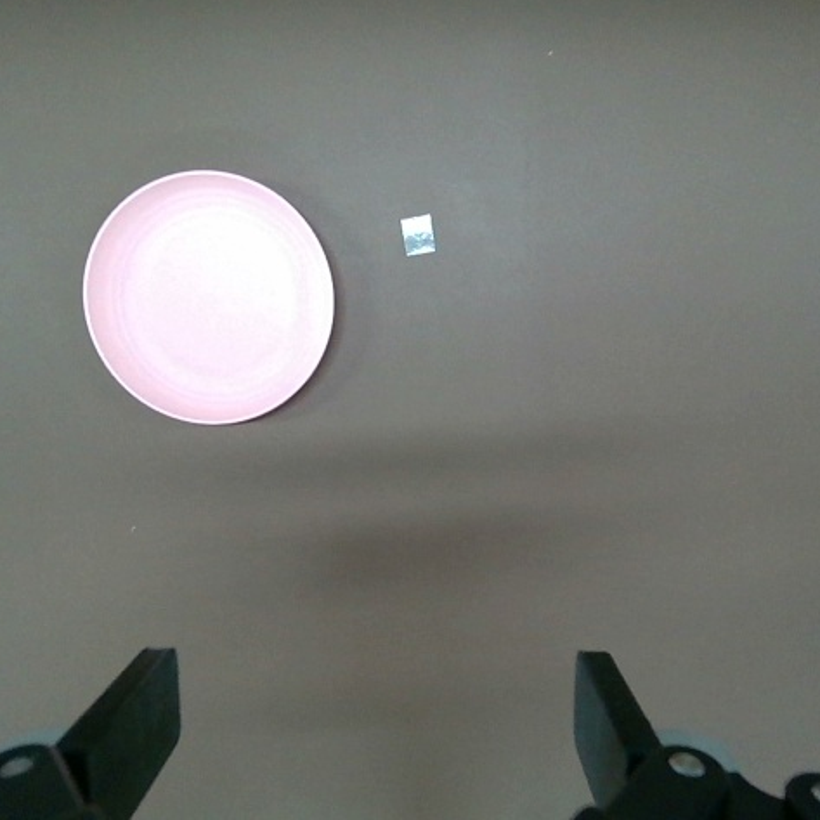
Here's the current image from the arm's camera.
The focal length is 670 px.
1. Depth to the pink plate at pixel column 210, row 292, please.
547 mm or so.
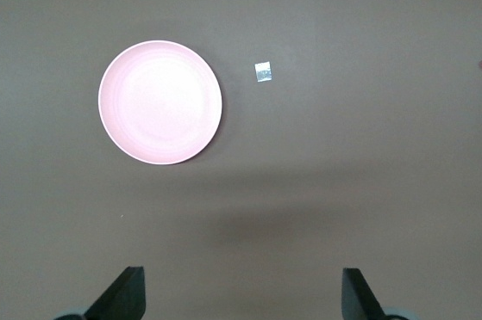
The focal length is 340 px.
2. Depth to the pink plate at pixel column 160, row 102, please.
553 mm or so.
